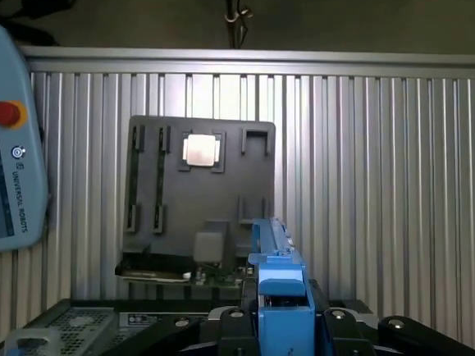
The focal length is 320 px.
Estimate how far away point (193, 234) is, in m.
0.445
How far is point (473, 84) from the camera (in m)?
0.489
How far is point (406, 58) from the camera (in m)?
0.481
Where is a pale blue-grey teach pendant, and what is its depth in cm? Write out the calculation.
Pixel: (12, 167)
Endpoints: (20, 52), (20, 248)
Span in the image = 248 - 52 = 196 px
Real span ≈ 25.4 cm
Distance = focal length * real span / span in the image = 320 * 25.4 / 196 = 41.5 cm
